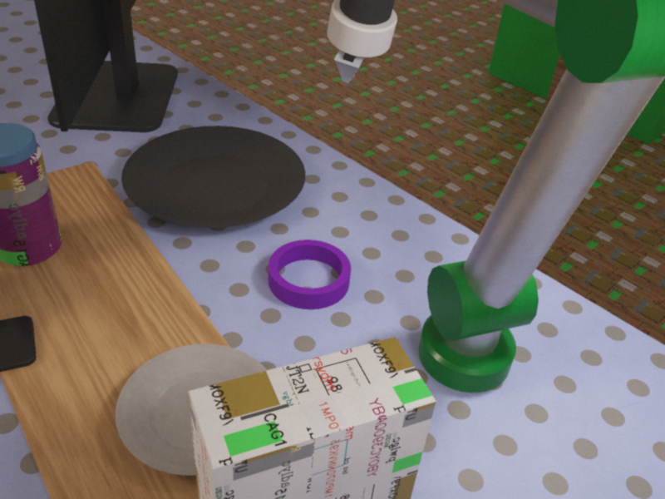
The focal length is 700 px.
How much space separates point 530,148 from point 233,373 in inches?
14.33

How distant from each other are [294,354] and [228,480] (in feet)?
1.055

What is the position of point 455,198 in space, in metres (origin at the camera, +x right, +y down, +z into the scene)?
(0.441, -0.183, 2.498)

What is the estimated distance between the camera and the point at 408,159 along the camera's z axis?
2677 mm

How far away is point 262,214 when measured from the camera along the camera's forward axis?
2.930 ft

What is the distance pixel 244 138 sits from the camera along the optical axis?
3.393 feet

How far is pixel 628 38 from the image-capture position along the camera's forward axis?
0.395m

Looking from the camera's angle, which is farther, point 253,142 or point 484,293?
point 253,142

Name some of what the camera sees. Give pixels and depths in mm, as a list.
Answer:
- plate (213, 176): 974 mm
- monitor (81, 58): 928 mm

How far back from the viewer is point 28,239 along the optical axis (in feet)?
2.576

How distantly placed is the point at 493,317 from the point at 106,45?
2.380 ft

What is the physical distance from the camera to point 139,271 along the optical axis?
32.23 inches

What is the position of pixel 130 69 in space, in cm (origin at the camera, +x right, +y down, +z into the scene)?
(-31.5, -28.0, 108.7)

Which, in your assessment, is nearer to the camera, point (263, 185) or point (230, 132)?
point (263, 185)

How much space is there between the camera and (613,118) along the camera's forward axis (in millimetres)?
463

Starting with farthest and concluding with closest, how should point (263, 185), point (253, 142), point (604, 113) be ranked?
point (253, 142), point (263, 185), point (604, 113)

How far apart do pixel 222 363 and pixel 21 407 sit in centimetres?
19.2

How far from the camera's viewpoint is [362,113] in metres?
2.927
